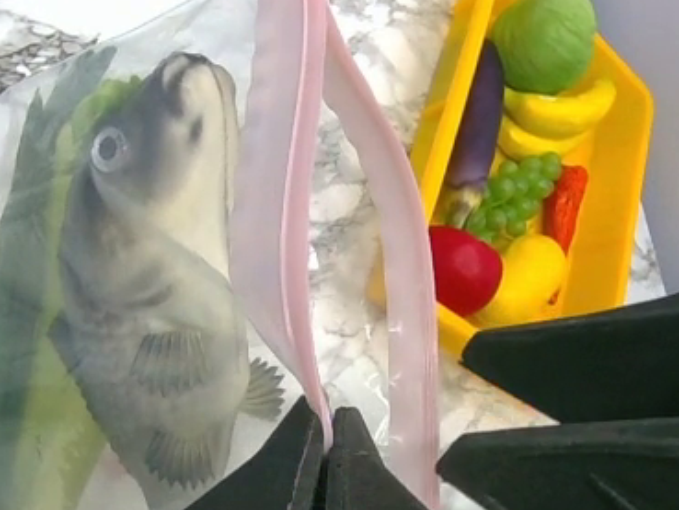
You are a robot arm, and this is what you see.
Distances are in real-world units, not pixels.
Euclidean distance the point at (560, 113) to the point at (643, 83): 16.0cm
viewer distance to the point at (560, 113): 66.6cm
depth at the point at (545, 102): 66.2cm
